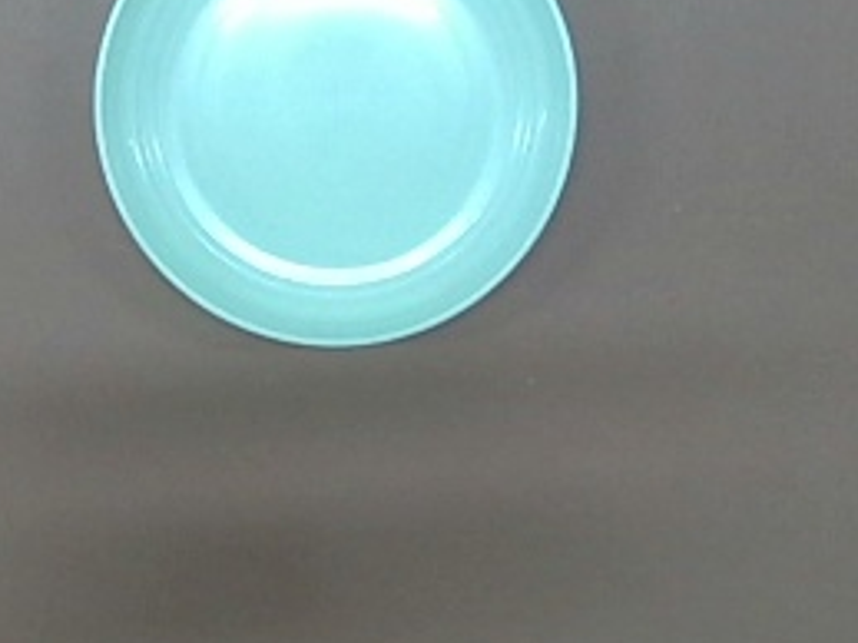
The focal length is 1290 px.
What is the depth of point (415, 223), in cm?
54.8
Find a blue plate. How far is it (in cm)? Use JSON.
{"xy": [332, 81], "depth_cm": 54.2}
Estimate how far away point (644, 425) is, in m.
0.57
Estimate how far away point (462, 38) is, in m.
0.54
